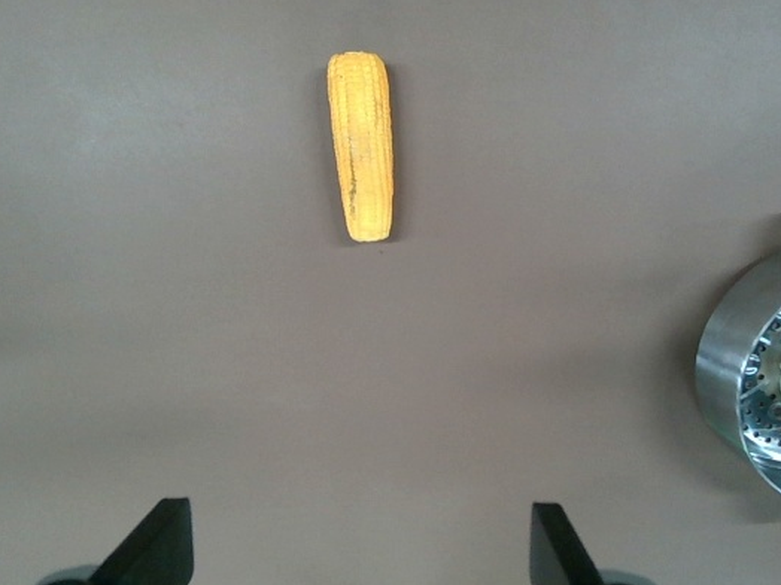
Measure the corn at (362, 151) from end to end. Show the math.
Actual span ≈ 15.1 cm
Opposite edges: (355, 52), (369, 240)
Span in pixels = √((369 - 355)² + (240 - 52)²) = 189 px
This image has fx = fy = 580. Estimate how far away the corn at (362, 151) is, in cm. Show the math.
Distance from the camera = focal length · actual span / span in pixels = 580 · 15.1 / 189 = 46.3 cm
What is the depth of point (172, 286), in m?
0.541
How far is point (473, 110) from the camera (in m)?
0.502
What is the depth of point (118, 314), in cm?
54.8
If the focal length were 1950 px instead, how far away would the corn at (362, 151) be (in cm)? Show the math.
Distance from the camera = focal length · actual span / span in pixels = 1950 · 15.1 / 189 = 155.8 cm
